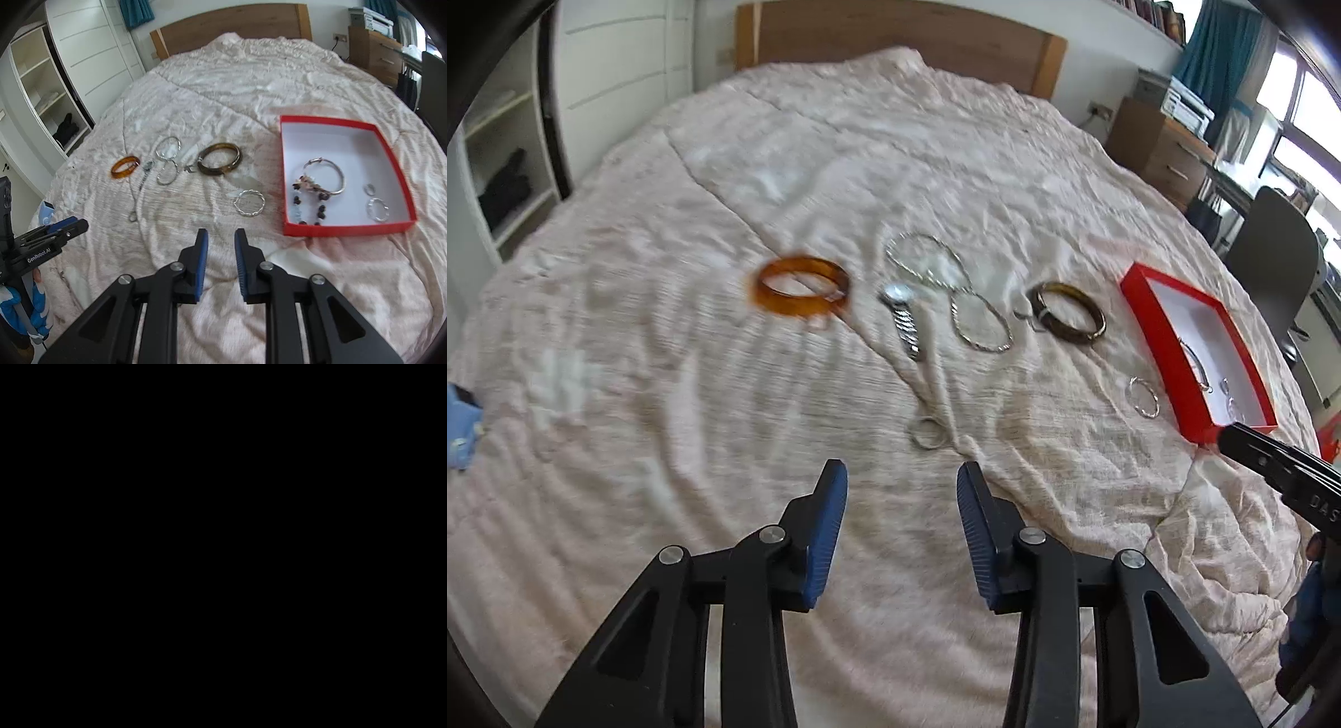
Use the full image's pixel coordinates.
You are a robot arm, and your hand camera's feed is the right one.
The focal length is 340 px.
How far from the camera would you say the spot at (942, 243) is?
The depth is 0.309 m.
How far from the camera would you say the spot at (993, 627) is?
The depth is 0.149 m.
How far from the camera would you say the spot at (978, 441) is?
The depth is 0.203 m.
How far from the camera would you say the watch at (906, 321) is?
The depth is 0.246 m.
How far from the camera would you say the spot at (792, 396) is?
The depth is 0.203 m.
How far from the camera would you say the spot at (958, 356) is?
The depth is 0.232 m.
